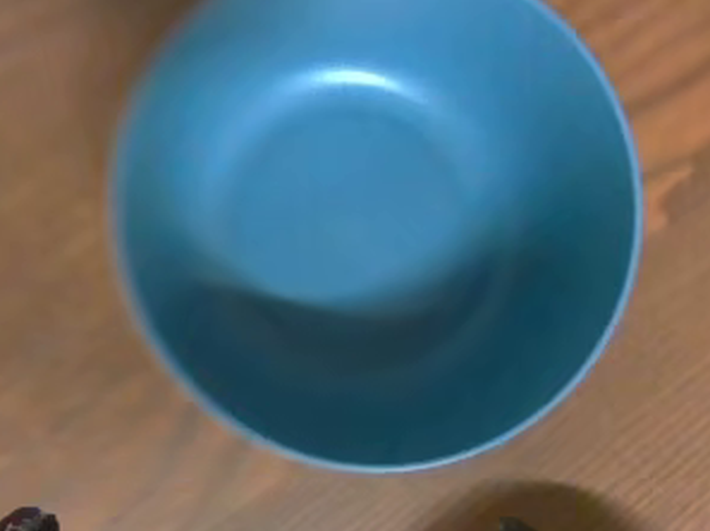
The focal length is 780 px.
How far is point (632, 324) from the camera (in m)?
0.310
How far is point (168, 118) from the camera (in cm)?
26.0
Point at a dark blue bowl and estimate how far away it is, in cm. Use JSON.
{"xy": [378, 202], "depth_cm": 30.7}
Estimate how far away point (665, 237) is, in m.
0.312
